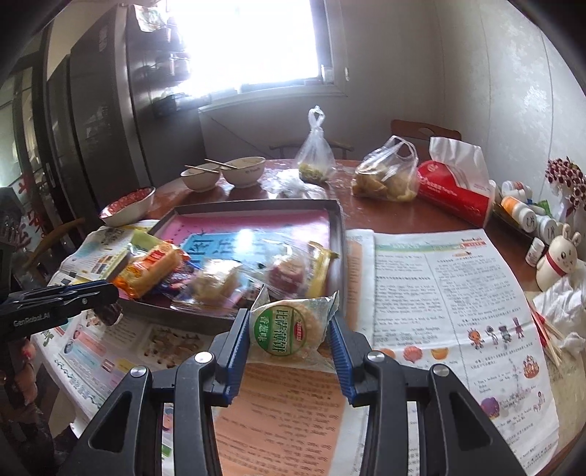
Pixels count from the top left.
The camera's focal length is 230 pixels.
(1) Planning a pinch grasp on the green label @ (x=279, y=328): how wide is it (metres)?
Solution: The green label @ (x=279, y=328): about 0.026 m.
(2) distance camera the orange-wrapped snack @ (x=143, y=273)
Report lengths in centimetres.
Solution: 21.3 cm, roughly.
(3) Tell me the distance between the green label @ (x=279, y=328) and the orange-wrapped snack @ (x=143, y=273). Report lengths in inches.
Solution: That's roughly 7.6 in.
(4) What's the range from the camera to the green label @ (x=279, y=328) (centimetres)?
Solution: Depth: 10.5 cm.
